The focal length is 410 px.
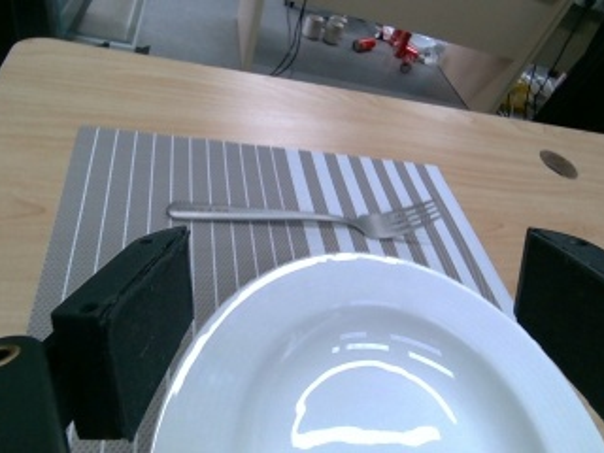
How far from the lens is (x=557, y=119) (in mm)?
1427

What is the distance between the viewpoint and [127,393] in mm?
68

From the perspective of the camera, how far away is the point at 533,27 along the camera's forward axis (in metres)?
1.628

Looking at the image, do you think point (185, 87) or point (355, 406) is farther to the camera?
point (185, 87)

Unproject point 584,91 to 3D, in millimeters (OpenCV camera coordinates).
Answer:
(953, -456, 1333)

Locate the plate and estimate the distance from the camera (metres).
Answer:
(372, 369), 0.216 metres

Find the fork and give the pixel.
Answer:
(316,218)

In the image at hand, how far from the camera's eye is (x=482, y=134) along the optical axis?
0.459 m

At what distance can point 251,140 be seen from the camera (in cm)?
34.1

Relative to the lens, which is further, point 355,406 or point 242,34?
point 242,34

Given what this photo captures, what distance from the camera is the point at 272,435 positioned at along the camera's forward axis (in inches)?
7.19

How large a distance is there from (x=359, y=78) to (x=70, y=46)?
175.7cm

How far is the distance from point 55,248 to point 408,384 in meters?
0.207

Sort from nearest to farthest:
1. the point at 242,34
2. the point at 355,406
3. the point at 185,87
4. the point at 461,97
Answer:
the point at 355,406
the point at 185,87
the point at 242,34
the point at 461,97

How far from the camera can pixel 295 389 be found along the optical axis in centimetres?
19.8

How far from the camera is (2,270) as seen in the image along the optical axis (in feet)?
0.709

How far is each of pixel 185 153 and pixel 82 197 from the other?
0.079 metres

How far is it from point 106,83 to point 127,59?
45 millimetres

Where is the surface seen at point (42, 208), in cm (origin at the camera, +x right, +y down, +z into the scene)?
(-15.3, -1.1, 24.7)
